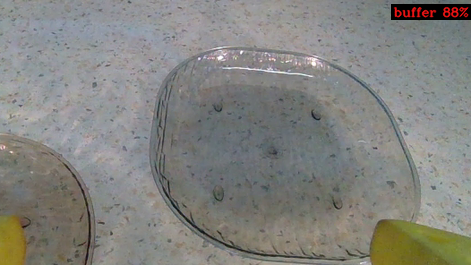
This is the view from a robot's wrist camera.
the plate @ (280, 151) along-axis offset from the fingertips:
4 in.
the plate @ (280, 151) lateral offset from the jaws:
Right: 2 in.
